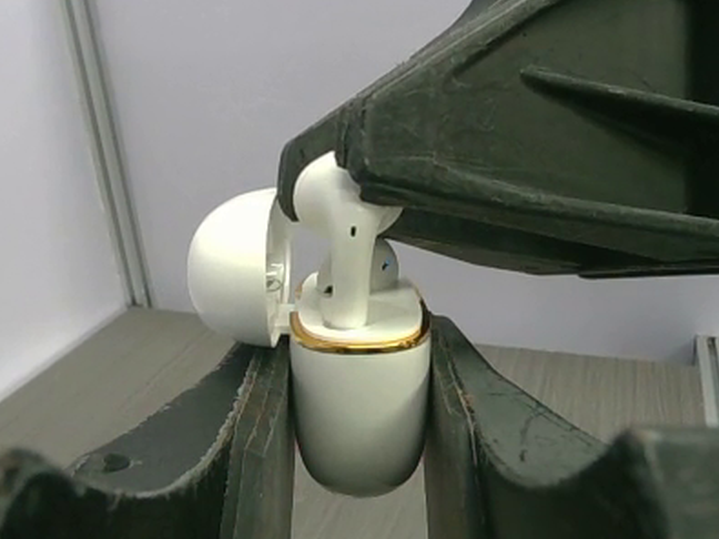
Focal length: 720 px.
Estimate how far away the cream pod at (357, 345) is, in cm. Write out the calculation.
Actual size ≈ 4.9 cm
Endpoints: (250, 193), (423, 439)
Size in pixels = √((423 − 250)² + (439 − 193)²) = 301 px
Distance from the camera = focal length × actual size / size in pixels = 720 × 4.9 / 301 = 11.7 cm
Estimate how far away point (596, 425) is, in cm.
65.1
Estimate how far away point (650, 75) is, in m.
0.132
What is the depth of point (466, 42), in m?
0.113
